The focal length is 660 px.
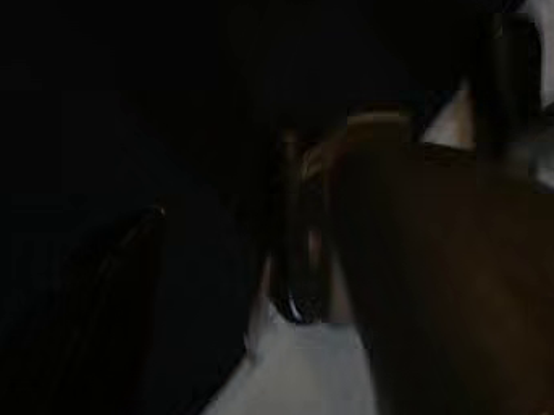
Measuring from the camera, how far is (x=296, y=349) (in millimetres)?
645

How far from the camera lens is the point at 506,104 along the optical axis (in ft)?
1.853

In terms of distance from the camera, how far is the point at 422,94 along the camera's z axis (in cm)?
60.6

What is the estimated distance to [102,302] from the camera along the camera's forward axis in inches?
3.23

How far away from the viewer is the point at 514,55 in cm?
58.2

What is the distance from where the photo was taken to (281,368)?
2.121ft

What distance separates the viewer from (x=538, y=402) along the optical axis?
0.359 feet

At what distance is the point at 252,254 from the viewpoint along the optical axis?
610mm
